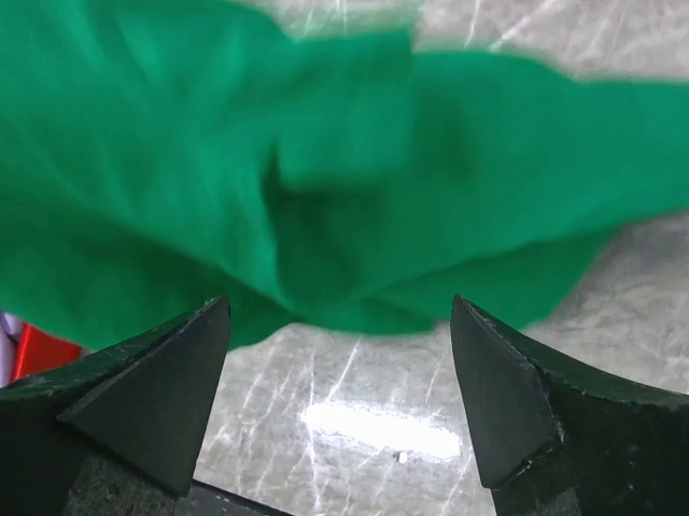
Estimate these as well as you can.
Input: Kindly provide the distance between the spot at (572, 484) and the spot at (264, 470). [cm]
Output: 39.6 cm.
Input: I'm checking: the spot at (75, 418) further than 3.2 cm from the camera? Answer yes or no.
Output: Yes.
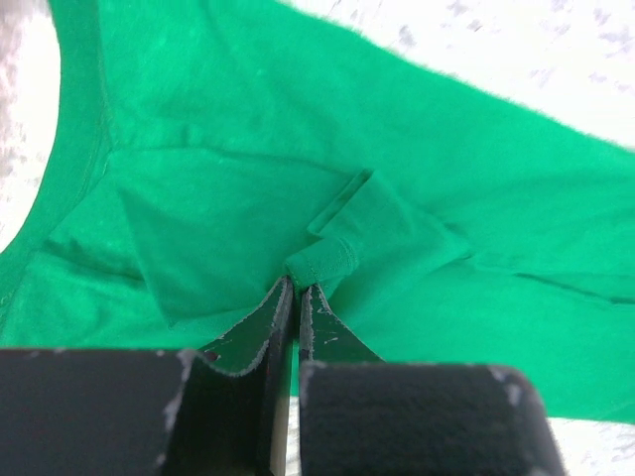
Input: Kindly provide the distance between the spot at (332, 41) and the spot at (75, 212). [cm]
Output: 16.5 cm.
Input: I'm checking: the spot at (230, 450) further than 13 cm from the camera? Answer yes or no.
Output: No.
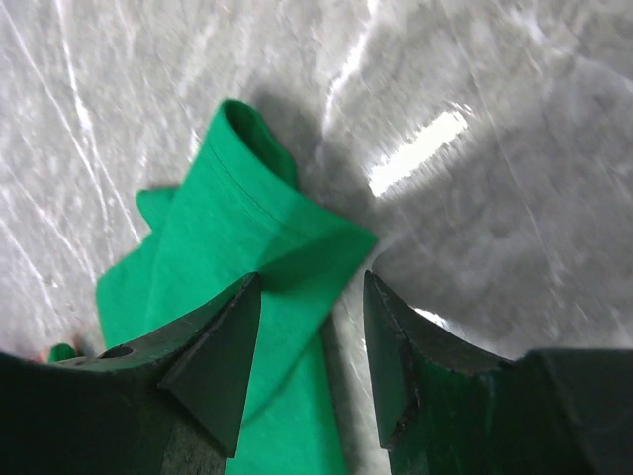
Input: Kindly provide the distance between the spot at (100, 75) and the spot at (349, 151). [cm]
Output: 16.0 cm.
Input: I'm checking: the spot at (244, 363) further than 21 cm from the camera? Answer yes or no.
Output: No.
